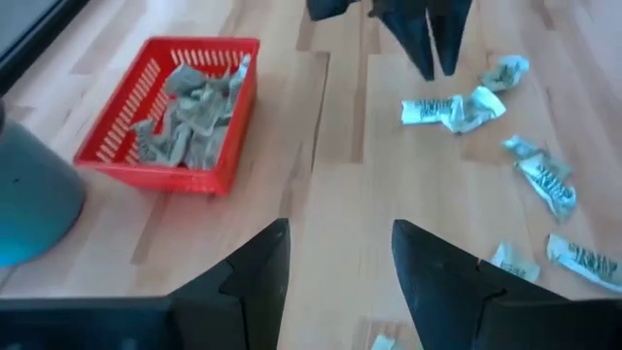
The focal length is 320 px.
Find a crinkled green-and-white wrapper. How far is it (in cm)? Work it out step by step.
Location: (588, 262)
Opposite edges: (581, 274), (591, 250)
Size in pixels = √((591 - 581)² + (274 - 250)²) = 26 px
True size ≈ 1.9 cm
Distance = focal length · true size / size in pixels = 320 · 1.9 / 26 = 23.4 cm
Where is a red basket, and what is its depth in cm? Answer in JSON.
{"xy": [107, 155], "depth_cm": 25.2}
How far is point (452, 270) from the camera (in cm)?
6.9
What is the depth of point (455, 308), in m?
0.07
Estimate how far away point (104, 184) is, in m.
0.28
